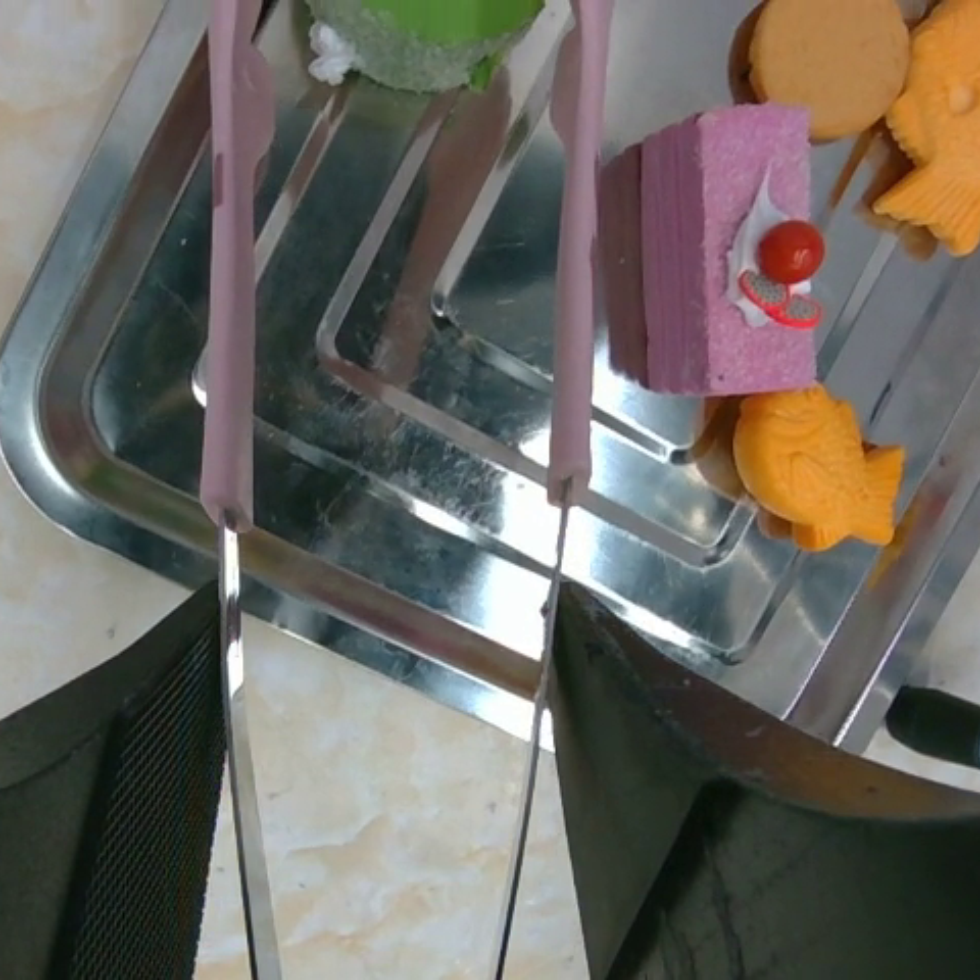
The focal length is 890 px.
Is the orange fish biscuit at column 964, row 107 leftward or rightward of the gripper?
right
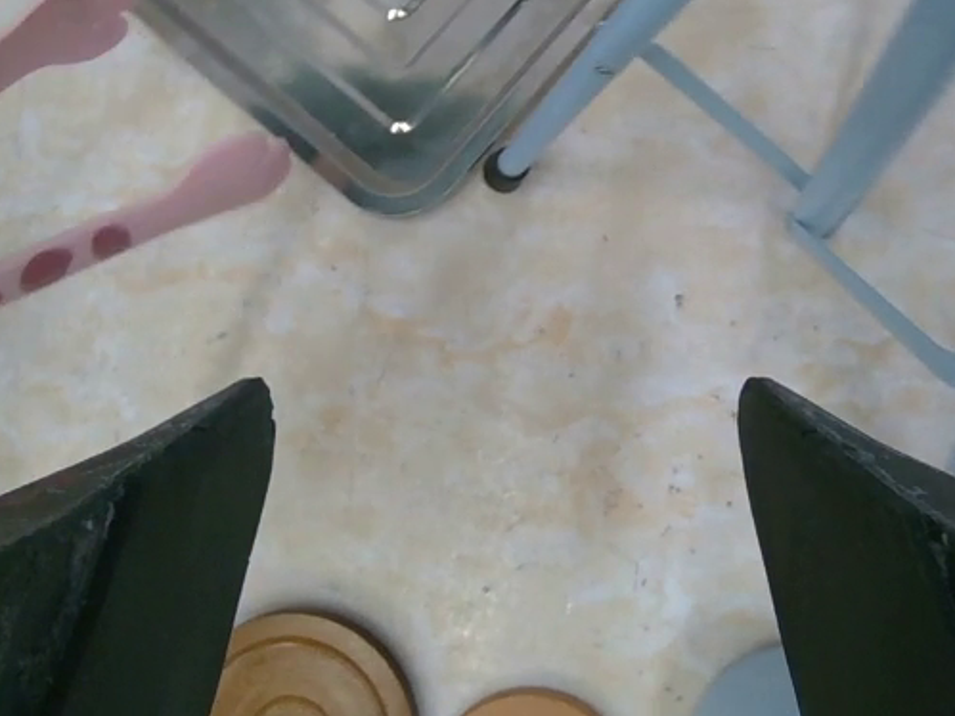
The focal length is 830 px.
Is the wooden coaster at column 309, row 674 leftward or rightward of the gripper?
left
